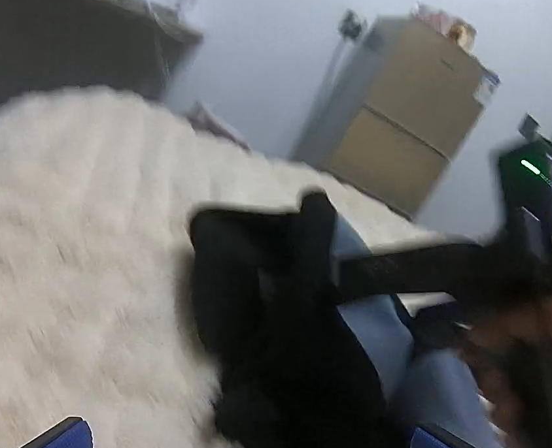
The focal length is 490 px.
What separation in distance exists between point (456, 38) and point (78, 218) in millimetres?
1391

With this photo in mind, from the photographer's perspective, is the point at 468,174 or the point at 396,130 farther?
the point at 468,174

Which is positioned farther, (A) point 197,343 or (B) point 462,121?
(B) point 462,121

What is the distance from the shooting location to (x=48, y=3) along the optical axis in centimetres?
146.1

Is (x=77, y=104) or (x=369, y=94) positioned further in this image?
(x=369, y=94)

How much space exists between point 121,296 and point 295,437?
0.575 feet

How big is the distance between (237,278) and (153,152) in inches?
16.66

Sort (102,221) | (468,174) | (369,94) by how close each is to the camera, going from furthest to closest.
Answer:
(468,174) > (369,94) > (102,221)

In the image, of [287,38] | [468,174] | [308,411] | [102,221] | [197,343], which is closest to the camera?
[308,411]

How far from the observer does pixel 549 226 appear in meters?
0.223

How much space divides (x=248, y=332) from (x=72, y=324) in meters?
0.133

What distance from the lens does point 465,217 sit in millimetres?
2098

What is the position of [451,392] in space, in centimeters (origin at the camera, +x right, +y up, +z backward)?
(15.1, -13.7, -38.1)

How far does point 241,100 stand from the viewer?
1749 mm

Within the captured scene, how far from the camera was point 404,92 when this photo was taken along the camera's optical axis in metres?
1.441

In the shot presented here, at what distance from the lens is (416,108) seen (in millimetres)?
1464

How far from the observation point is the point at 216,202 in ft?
2.123

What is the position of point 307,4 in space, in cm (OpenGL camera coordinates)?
(12.0, 80.4, -166.8)

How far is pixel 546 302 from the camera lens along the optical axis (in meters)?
0.226

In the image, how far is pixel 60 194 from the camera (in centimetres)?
44.7

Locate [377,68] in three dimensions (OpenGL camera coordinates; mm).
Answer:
(310, 484, -1444)

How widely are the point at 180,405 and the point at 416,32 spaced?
4.495ft

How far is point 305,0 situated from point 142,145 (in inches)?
46.74
